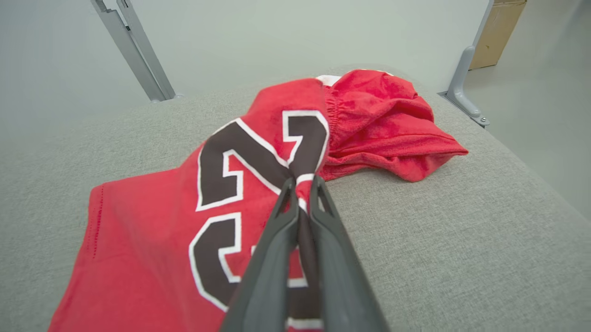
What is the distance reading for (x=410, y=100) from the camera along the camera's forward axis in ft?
0.734

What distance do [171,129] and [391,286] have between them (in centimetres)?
30.8

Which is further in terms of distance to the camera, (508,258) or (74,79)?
(74,79)

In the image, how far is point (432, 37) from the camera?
27.64 inches

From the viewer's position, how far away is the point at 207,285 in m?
0.100

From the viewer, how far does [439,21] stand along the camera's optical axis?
0.672m

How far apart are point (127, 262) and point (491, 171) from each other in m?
0.334

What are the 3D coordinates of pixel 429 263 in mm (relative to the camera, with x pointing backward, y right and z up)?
(-169, 100, -76)

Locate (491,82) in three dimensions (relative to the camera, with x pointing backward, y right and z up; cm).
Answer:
(-100.6, 89.0, 36.6)

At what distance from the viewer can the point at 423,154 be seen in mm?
211

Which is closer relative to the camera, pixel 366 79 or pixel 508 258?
pixel 508 258

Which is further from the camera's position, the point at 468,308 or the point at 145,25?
the point at 145,25

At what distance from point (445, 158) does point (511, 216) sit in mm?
71

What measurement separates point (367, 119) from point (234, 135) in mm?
133

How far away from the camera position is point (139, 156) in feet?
0.883

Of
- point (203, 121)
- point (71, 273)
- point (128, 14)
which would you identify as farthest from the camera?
point (128, 14)

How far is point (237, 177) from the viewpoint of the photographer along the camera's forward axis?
111 millimetres

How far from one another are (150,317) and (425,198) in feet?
0.760

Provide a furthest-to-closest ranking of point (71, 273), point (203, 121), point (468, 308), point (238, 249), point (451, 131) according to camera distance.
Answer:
1. point (203, 121)
2. point (451, 131)
3. point (71, 273)
4. point (468, 308)
5. point (238, 249)

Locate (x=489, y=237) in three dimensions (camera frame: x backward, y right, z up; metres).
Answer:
(-0.179, 0.156, -0.060)

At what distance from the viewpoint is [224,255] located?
9.7 centimetres

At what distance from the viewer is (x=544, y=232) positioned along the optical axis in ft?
0.584

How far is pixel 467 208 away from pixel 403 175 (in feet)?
0.196
